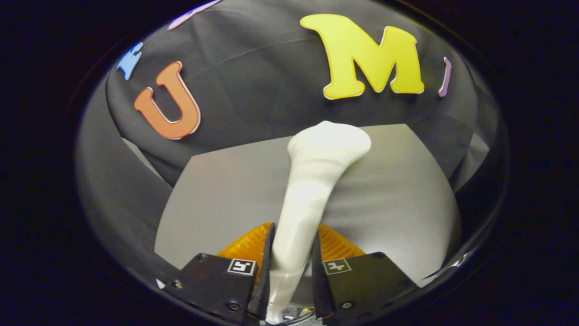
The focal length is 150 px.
### Between point (362, 258) and point (368, 233), which is further from where the shot was taken?
point (368, 233)

### Depth estimate for point (395, 245), please. (Unit: inches) Just the number.
3.3

### Roughly how far is point (227, 81) from point (362, 258) in the actual scene, in inches? Just the number.
17.5

### How far is point (327, 249) located from point (368, 233), in inches? Just the number.
1.7

### Which one is more distant from the lens: point (227, 81) or point (327, 249)?
point (227, 81)

